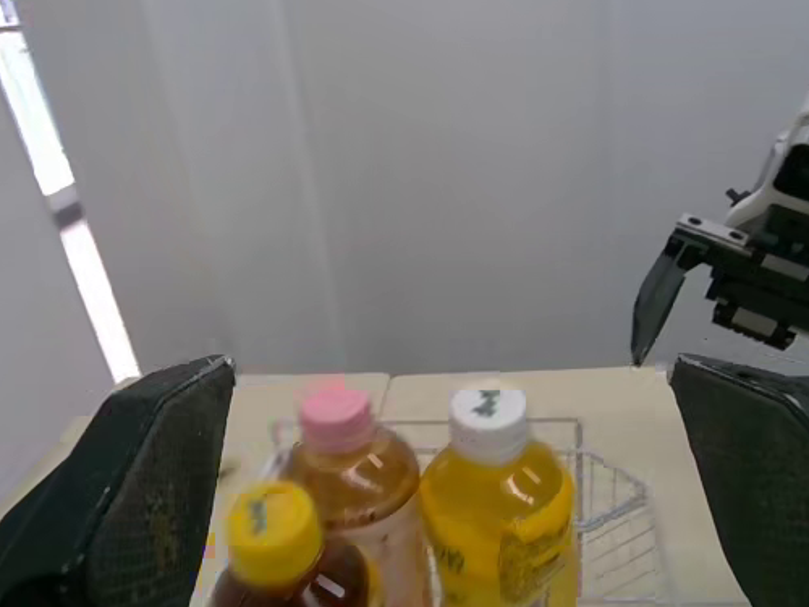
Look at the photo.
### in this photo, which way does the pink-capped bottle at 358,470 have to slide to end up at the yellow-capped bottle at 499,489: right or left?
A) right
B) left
A

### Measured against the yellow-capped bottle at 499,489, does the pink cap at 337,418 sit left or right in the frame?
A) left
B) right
A

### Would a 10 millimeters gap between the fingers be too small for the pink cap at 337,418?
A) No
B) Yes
B

